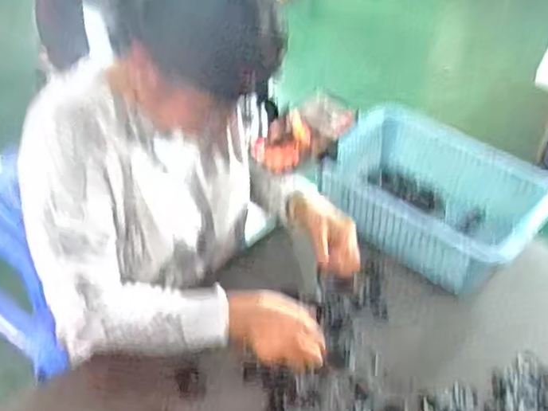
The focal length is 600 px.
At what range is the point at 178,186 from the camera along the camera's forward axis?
886 millimetres

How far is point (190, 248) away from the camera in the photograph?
879mm

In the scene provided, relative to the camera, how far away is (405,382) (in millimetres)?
830

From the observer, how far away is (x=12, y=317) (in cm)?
104.6

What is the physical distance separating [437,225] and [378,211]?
0.11 m

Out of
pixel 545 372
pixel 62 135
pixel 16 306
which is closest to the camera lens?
pixel 62 135

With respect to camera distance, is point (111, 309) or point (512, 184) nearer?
point (111, 309)

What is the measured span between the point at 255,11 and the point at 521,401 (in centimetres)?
61.1

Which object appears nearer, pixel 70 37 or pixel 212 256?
pixel 212 256

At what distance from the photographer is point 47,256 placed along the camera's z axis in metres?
0.77

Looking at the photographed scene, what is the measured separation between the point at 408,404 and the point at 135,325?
37.8 centimetres

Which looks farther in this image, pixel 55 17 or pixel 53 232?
pixel 55 17

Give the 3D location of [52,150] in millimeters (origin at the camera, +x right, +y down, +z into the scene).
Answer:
(-276, -68, 754)

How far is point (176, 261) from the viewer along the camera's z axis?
2.993ft

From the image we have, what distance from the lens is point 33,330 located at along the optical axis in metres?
1.05

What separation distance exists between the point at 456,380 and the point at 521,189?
410mm

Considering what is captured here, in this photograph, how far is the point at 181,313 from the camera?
2.621 ft

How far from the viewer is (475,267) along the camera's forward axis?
0.92 metres

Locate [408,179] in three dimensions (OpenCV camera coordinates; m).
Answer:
(0.277, -0.053, 1.224)

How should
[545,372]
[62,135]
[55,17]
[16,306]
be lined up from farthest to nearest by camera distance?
[55,17]
[16,306]
[545,372]
[62,135]

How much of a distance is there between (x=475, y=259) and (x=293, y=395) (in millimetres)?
352

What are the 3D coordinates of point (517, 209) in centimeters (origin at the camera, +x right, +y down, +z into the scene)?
(44.0, 0.6, 106.9)

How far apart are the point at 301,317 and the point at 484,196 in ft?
1.72
